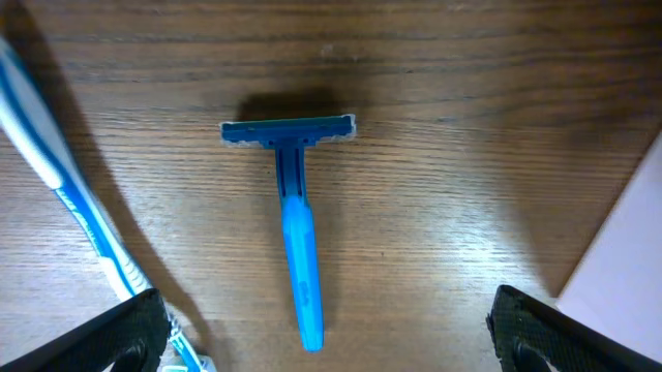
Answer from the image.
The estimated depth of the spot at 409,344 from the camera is 172 millimetres.
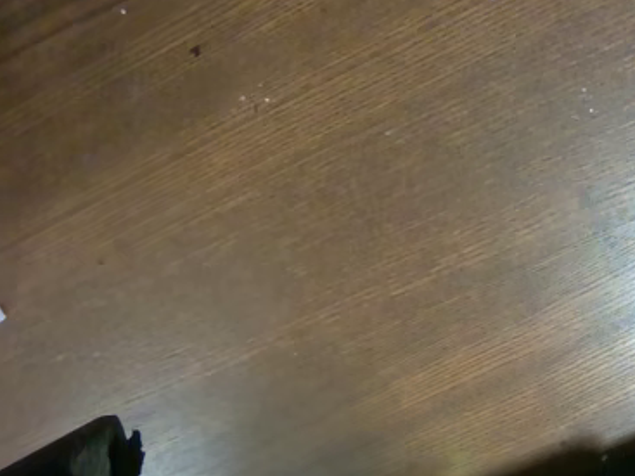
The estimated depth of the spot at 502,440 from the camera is 297 millimetres.
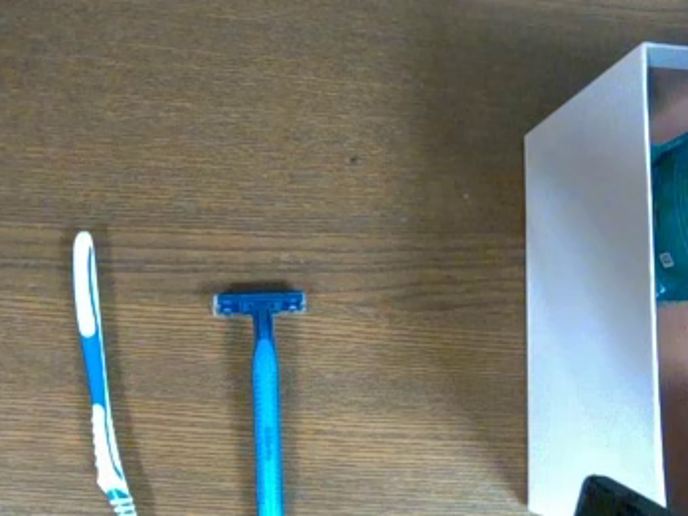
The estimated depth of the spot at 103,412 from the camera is 271 millimetres.
